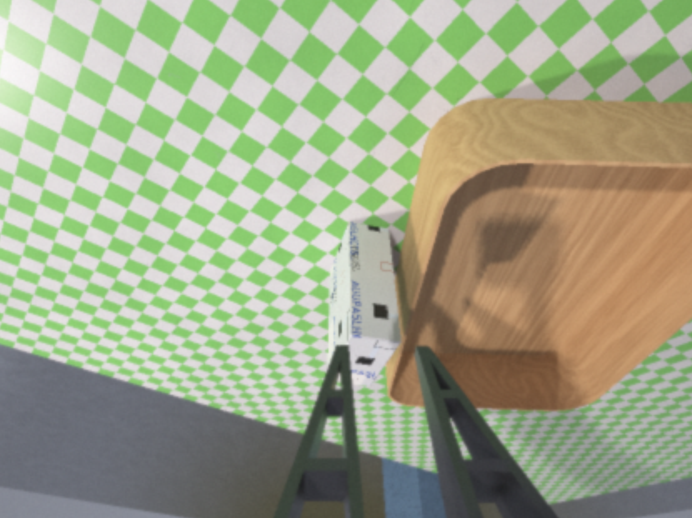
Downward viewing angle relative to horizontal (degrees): 43
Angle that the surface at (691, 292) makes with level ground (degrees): 90
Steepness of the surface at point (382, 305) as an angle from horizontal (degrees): 90
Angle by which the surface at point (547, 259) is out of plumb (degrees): 90
